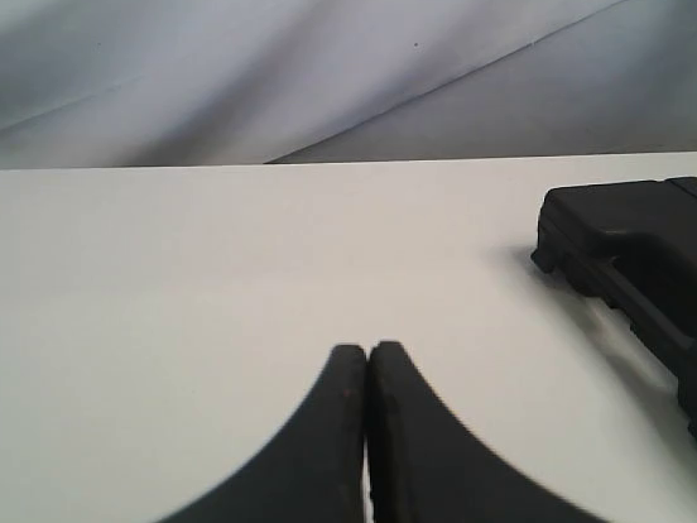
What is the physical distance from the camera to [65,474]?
341 mm

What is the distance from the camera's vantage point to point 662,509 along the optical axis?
31.7 cm

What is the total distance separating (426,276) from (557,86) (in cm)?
59.0

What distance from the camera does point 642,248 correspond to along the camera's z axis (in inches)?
17.43

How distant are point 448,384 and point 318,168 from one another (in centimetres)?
35.1

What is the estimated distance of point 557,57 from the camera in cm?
92.3

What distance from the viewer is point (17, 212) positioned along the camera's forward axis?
23.28 inches

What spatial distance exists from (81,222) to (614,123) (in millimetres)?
807

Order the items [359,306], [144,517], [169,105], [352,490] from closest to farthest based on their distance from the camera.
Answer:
[352,490]
[144,517]
[359,306]
[169,105]

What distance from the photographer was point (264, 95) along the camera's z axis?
906 millimetres

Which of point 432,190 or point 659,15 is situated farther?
point 659,15

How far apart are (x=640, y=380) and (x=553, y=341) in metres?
0.058

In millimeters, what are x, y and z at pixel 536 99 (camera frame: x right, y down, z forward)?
(290, -251, 955)

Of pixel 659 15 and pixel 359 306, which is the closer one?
pixel 359 306

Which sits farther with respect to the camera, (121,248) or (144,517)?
(121,248)

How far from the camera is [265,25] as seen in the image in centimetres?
85.2

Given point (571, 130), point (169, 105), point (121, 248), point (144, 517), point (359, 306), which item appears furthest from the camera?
point (571, 130)

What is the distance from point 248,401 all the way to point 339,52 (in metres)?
0.630

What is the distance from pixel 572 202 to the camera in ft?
1.547

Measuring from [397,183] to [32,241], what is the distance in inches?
13.50

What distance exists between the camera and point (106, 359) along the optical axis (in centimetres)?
41.7

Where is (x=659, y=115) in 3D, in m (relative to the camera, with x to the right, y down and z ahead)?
(0.497, -0.233, 0.986)

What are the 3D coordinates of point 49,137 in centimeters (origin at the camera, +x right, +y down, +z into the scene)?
(-43.1, -18.0, 91.2)
